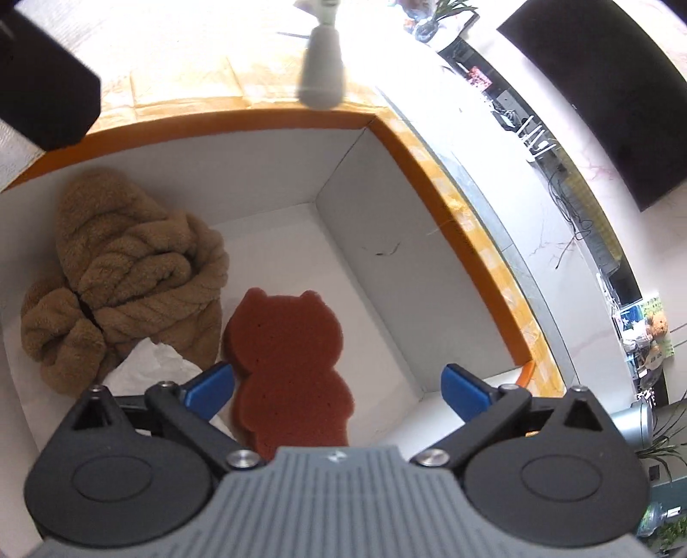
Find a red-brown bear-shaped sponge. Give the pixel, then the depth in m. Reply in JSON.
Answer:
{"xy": [288, 356], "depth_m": 0.197}

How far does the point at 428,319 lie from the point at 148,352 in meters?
0.20

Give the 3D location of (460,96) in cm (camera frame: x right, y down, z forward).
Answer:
(64.3, -101.3, 138.7)

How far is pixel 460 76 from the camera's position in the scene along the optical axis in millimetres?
1440

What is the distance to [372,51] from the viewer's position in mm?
1614

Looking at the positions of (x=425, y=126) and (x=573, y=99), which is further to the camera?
(x=425, y=126)

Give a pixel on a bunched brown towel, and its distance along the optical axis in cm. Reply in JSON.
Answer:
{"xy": [125, 266], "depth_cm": 13.9}

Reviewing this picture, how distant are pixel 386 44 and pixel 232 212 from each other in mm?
1962

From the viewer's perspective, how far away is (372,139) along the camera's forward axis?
0.737 feet

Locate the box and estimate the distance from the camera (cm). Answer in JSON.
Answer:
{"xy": [408, 279], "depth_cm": 24.6}

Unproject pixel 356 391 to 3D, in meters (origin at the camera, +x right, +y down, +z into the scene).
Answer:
(0.014, 0.080, 0.245)

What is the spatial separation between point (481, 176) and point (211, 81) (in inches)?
59.47

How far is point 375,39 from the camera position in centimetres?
155.9

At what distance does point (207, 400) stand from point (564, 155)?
1897 mm

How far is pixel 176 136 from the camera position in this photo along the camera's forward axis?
137 millimetres

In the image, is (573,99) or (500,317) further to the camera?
(573,99)

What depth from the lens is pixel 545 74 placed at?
1.11 meters

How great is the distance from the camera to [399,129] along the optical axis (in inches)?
18.67

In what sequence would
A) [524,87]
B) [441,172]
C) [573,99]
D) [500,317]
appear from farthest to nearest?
[524,87] → [573,99] → [441,172] → [500,317]

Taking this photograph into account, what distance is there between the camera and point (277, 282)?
252mm
